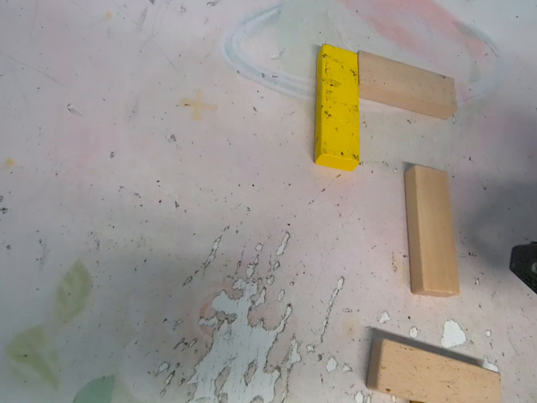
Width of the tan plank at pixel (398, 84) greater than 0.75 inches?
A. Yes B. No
A
